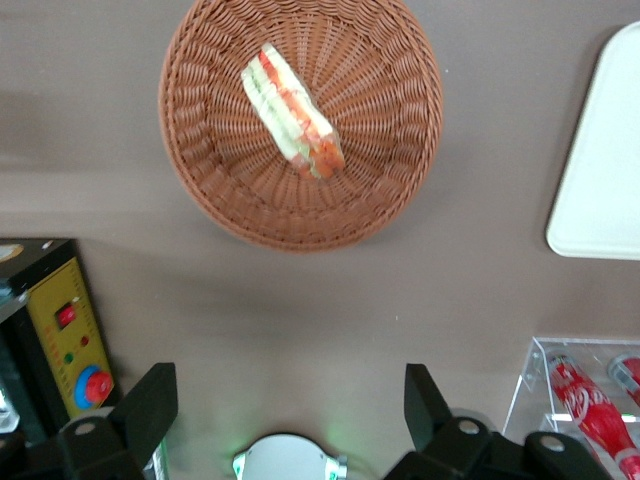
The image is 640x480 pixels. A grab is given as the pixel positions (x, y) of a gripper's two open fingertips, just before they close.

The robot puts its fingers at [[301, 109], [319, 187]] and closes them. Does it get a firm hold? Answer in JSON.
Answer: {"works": false, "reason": "slips"}

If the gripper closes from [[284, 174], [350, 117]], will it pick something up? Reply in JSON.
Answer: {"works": true}

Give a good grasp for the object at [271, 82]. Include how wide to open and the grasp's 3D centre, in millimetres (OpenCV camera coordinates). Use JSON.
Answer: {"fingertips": [[271, 159], [347, 115]], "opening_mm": 82, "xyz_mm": [-13, -101, 364]}

